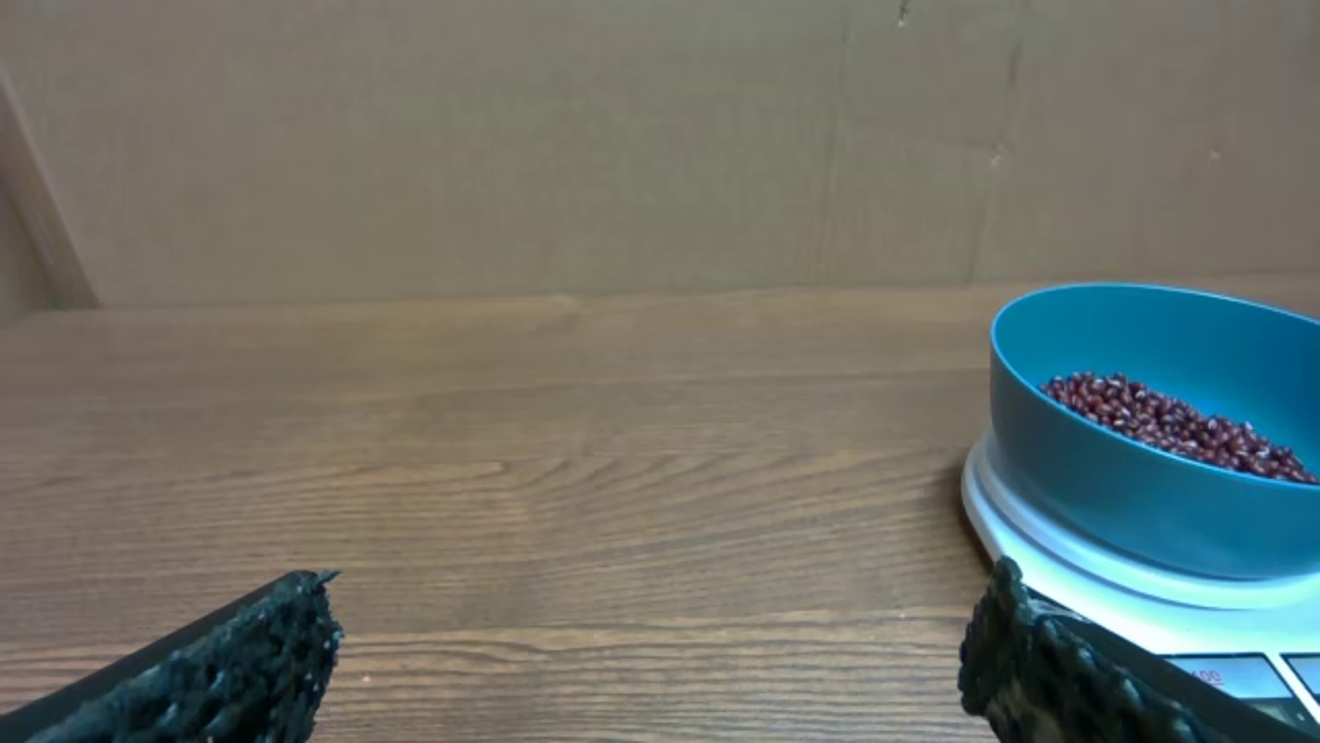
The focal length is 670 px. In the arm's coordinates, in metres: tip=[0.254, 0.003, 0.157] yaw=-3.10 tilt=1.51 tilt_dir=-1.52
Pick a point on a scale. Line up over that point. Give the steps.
Scale: pixel (1230, 628)
Where the gripper would land: below the image
Gap right in the image ≈ 0.223 m
Gap up in the image ≈ 0.113 m
Image right, in the arm's axes = (cos(yaw), sin(yaw)) = (cos(-3.10), sin(-3.10)) = (-0.999, -0.042)
Image up, in the arm's axes = (-sin(yaw), cos(yaw)) = (0.042, -0.999)
Move = gap right · image right + gap up · image up = 0.223 · (-0.999, -0.042) + 0.113 · (0.042, -0.999) = (-0.218, -0.122) m
Target = tip + move = (0.254, 0.003) + (-0.218, -0.122) = (0.036, -0.119) m
Distance to move = √((-0.218)² + (-0.122)²) = 0.250 m
Lined up before moving (within 0.02 m)? 0.250 ≥ 0.02, so no
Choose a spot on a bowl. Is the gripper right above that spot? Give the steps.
Bowl: pixel (1222, 351)
Where the gripper would land: below the image
Gap right in the image ≈ 0.282 m
Gap up in the image ≈ 0.233 m
Image right, in the arm's axes = (cos(yaw), sin(yaw)) = (cos(-3.10), sin(-3.10)) = (-0.999, -0.042)
Image up, in the arm's axes = (-sin(yaw), cos(yaw)) = (0.042, -0.999)
Move = gap right · image right + gap up · image up = 0.282 · (-0.999, -0.042) + 0.233 · (0.042, -0.999) = (-0.272, -0.245) m
Target = tip + move = (0.254, 0.003) + (-0.272, -0.245) = (-0.018, -0.242) m
Distance to move = √((-0.272)² + (-0.245)²) = 0.366 m
Lined up (within 0.02 m)? 0.366 ≥ 0.02, so no
